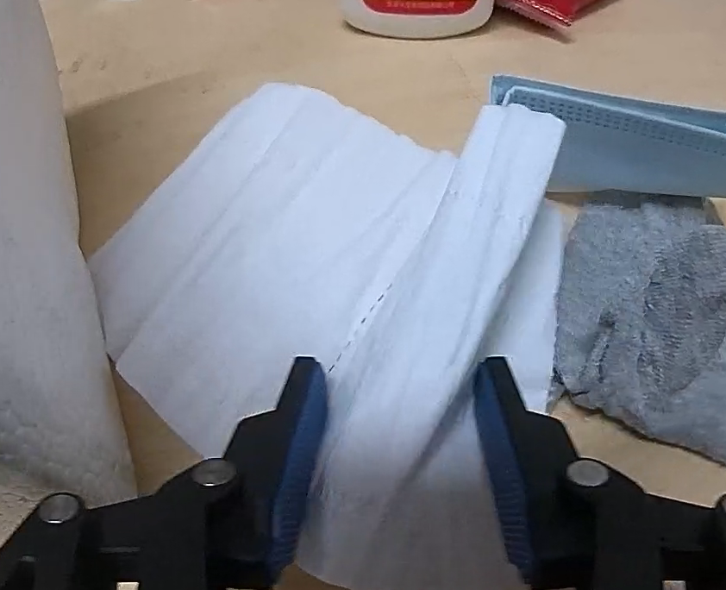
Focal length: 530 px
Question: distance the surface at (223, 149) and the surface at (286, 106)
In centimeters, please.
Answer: 3.2 centimeters

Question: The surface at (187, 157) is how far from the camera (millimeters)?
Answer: 193 millimeters

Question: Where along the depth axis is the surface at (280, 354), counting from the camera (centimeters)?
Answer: 14.2 centimeters

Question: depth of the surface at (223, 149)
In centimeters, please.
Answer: 18.9 centimeters

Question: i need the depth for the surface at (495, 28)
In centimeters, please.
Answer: 25.2 centimeters

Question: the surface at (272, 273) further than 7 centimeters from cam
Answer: yep

